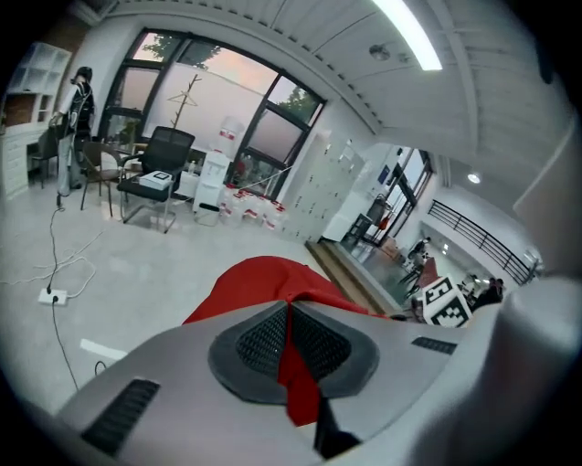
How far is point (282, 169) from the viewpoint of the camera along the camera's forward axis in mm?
2342

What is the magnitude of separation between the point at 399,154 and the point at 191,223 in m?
4.620

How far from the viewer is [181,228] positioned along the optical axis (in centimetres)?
125.8

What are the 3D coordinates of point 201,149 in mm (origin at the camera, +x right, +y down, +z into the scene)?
(-1368, -1297, 1696)

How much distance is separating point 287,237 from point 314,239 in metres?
0.577

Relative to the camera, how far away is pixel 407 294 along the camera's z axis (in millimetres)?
2012

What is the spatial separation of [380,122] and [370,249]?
3.169m

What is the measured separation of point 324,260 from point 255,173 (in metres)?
1.877

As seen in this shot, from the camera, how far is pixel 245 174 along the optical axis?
218.0 centimetres

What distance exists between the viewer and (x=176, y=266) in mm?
900

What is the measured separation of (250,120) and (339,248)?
8.938 feet

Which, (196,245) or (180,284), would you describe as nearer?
(180,284)

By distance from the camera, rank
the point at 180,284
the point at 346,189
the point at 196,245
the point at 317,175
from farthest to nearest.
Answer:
the point at 346,189 > the point at 317,175 > the point at 196,245 > the point at 180,284

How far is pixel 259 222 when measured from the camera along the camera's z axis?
215.8 cm

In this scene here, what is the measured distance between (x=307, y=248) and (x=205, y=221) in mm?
1672

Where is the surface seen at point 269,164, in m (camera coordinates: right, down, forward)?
(-0.378, -1.191, 2.238)

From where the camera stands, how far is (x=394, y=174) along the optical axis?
133.17 inches

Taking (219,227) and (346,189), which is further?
(346,189)

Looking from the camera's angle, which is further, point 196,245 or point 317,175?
point 317,175

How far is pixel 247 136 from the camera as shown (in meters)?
1.843

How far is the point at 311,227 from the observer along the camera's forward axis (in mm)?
2361

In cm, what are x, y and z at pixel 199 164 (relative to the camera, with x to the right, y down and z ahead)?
(-144.4, -109.1, 181.1)

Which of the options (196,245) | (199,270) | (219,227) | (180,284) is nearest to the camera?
(180,284)
